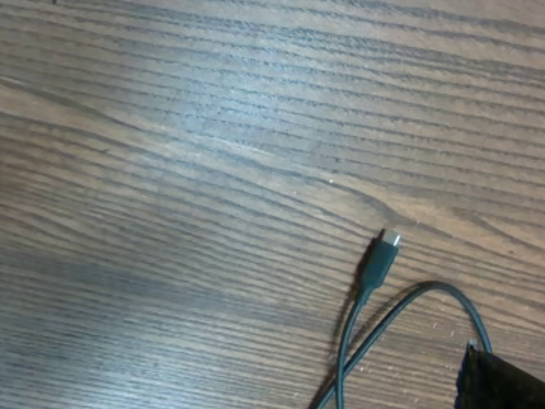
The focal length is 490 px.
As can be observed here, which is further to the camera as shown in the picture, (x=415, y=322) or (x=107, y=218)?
(x=415, y=322)

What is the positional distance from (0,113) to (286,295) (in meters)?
0.159

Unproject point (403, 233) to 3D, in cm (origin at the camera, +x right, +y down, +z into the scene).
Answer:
(6.8, 1.5, 26.6)

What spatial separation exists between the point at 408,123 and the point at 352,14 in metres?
0.061

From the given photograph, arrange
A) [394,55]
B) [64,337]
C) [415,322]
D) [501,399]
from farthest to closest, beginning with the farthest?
[415,322] > [394,55] > [64,337] > [501,399]

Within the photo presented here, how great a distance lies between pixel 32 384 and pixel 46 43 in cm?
15.8

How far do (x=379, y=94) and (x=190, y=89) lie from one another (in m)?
0.094

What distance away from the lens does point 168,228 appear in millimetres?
230

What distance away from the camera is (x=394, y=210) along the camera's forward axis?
0.262 metres

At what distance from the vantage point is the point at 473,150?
269 mm

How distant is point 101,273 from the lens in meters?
0.225

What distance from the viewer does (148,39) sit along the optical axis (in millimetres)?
214

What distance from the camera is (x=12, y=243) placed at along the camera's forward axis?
211 millimetres

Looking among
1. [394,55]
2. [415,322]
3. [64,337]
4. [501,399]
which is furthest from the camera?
[415,322]

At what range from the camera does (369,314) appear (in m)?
0.269

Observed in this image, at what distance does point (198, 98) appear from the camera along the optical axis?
0.736 ft

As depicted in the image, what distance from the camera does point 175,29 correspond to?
0.710 ft

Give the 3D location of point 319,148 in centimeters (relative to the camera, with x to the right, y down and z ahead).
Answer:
(2.2, -2.8, 24.5)

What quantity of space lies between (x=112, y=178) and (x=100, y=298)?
5.7 centimetres

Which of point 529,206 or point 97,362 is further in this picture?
point 529,206

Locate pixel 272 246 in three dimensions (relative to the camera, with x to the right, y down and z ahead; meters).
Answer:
(-0.001, 0.021, 0.247)

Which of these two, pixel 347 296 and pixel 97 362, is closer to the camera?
pixel 97 362

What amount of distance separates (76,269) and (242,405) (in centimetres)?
11.2
